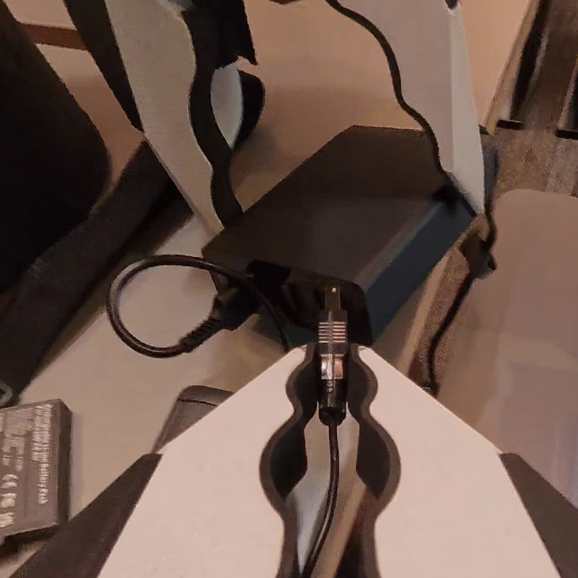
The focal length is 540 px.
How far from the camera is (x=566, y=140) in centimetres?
173.4

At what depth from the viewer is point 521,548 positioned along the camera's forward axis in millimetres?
68

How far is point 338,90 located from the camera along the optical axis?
1.056ft

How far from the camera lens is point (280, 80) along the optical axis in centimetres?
33.6

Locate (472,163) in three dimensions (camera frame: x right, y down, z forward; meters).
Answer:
(0.062, -0.038, 0.188)

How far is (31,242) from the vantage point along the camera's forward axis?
0.256 meters

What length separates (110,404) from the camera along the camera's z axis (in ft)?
0.699

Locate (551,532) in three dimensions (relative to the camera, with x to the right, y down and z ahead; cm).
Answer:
(3.8, 3.6, 7.0)

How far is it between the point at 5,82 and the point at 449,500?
0.234m

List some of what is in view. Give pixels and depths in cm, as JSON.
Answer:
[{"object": "USB plug", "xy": [330, 339], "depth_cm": 13.8}, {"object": "dark charger block", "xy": [343, 217], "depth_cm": 19.4}]

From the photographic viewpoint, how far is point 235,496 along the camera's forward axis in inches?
3.17

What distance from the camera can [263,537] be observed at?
0.237ft
